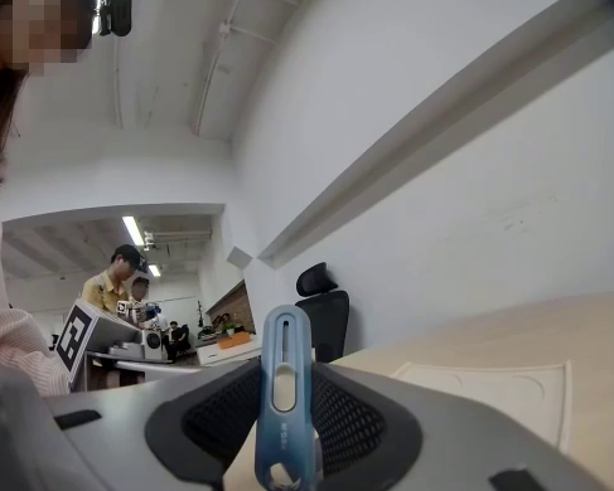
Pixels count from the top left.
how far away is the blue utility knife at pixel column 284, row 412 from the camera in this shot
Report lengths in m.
The blue utility knife at pixel column 284, row 412 sits about 0.083 meters away.
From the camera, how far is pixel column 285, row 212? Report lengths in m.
1.217 meters.
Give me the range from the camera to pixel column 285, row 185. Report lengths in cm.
It's 119.9 centimeters away.
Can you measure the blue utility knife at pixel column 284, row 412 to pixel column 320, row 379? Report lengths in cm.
Around 2.9 centimeters.
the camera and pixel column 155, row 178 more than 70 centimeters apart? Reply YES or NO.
YES.
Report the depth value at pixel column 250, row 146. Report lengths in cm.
I'd say 163.4 centimeters.
